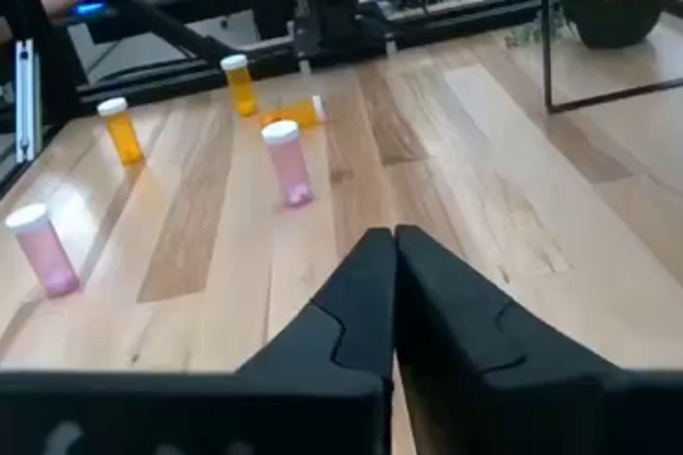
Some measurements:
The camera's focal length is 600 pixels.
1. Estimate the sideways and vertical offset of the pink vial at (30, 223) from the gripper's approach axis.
Left: 20.7 centimeters; down: 12.1 centimeters.
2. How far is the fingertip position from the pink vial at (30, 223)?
About 34.1 centimeters.
